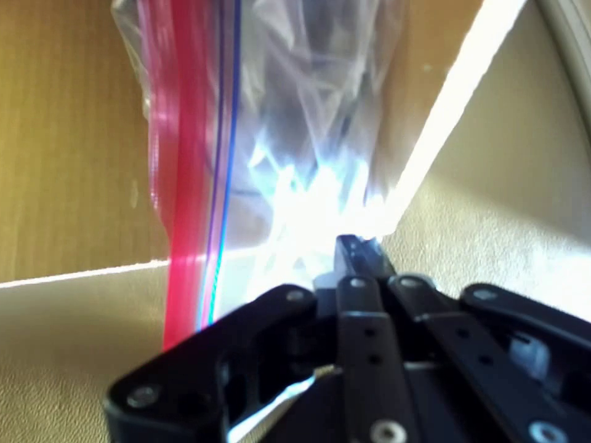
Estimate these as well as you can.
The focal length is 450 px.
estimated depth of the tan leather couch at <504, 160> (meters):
0.271
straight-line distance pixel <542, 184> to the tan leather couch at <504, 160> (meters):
0.026
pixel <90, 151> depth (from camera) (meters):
0.229
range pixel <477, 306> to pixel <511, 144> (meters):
0.186
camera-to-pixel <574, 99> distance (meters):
0.278
